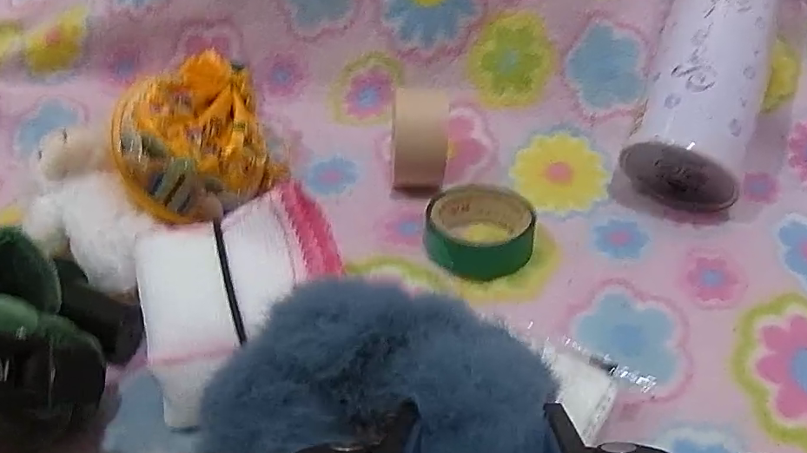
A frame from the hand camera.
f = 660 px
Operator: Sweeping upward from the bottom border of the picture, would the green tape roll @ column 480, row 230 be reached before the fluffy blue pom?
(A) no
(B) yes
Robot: (A)
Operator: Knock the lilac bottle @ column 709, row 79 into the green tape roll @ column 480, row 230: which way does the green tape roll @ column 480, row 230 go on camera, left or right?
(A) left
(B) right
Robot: (A)
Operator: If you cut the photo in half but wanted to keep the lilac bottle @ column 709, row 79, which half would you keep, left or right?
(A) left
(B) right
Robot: (B)
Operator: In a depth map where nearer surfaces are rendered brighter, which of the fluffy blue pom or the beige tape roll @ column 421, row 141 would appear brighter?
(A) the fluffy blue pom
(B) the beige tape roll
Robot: (A)
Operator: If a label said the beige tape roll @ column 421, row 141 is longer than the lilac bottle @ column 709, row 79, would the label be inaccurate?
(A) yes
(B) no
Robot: (A)
